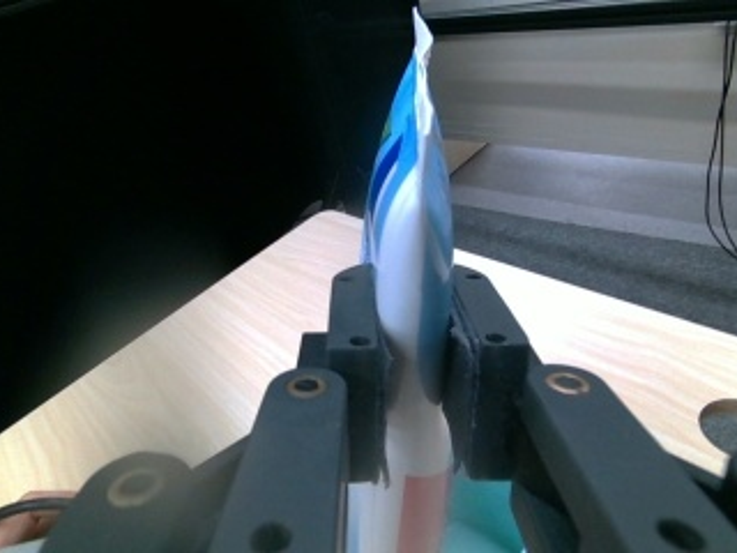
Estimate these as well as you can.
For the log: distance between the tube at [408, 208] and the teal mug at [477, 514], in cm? roughly 30.0 centimeters
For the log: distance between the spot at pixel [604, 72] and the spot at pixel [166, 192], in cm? roughly 120.3 centimeters
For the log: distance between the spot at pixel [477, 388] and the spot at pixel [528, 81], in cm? roughly 161.1 centimeters
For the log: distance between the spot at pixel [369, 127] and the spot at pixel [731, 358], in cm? roughly 134.8 centimeters
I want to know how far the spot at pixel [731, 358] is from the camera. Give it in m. The depth is 0.389 meters.
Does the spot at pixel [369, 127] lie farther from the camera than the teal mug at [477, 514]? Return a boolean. true
